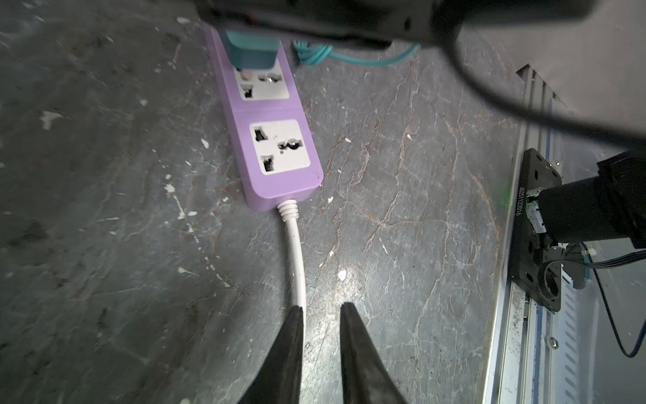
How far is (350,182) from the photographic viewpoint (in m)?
0.200

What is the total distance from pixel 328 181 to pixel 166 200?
11.5cm

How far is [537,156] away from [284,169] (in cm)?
38.7

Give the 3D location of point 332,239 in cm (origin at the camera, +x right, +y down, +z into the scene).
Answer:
(0.7, 3.5, 17.7)

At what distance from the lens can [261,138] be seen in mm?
146

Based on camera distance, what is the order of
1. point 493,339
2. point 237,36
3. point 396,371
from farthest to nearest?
point 493,339
point 396,371
point 237,36

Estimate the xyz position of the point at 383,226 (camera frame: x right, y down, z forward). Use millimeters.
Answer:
(53, 29, 199)

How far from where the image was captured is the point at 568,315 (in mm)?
263

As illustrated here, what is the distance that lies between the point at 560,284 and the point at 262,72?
0.373 metres

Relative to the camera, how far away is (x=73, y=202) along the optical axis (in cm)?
12.4

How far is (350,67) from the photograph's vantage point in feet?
0.792

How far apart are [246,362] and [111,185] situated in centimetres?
12.6

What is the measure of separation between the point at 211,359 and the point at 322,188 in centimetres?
12.6

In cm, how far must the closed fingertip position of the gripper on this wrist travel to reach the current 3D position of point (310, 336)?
7.0

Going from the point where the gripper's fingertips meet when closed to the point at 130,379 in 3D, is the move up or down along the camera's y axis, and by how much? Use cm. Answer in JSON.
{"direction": "down", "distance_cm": 3.8}

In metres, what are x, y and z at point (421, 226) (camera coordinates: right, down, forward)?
(0.094, 0.032, 0.217)

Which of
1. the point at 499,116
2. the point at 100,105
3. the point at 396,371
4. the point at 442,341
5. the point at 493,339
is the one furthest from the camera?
the point at 499,116

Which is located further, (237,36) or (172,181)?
(172,181)

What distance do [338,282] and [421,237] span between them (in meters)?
0.095

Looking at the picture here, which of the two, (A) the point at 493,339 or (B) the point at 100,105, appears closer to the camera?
(B) the point at 100,105

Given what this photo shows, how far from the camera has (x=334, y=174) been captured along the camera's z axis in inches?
7.69

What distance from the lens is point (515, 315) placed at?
0.232 metres

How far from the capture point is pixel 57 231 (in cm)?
11.8

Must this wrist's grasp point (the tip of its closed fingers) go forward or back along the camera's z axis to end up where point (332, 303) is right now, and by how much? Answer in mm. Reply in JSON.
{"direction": "forward", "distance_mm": 69}

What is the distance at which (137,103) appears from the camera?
15.1 centimetres

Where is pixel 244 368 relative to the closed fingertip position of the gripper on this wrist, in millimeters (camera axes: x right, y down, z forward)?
(-46, 46, 38)
